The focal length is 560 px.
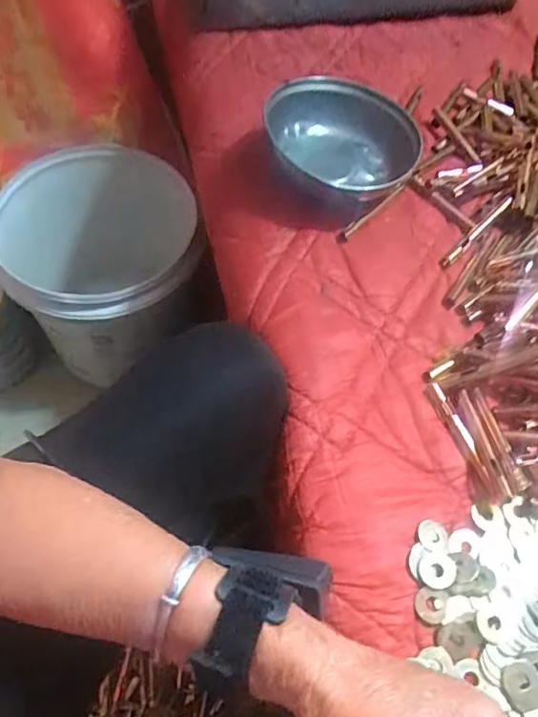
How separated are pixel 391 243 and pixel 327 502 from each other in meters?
0.235

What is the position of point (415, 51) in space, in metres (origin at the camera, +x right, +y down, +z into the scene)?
(0.156, -0.328, 0.592)

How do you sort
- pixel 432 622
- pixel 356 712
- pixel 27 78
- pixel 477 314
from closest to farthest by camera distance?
pixel 356 712
pixel 432 622
pixel 477 314
pixel 27 78

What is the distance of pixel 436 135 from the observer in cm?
55.2

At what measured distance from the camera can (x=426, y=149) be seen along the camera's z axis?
0.543 m

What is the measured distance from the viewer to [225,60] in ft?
2.008

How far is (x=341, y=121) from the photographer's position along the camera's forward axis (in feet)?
1.713

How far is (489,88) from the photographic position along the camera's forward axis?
0.597 meters

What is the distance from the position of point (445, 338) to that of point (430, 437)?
8.9 cm

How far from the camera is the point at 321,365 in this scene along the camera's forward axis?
41.8cm

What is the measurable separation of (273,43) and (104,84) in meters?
0.299

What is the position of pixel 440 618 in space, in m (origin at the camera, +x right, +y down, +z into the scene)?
(0.105, 0.159, 0.340)

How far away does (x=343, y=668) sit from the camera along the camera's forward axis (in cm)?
24.4

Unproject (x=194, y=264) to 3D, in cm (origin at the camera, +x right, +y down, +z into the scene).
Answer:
(-8.7, -10.9, 64.4)

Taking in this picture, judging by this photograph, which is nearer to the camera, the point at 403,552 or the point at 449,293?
the point at 403,552

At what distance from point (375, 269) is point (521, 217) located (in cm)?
14.5

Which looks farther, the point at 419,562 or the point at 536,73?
the point at 536,73

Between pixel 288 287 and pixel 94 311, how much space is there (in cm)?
32.5

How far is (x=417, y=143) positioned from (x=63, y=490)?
0.396 m

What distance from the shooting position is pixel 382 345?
441mm

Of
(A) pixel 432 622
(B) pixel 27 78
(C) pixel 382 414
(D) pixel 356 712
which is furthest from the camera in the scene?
(B) pixel 27 78

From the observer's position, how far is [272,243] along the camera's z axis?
18.63 inches

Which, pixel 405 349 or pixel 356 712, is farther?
pixel 405 349
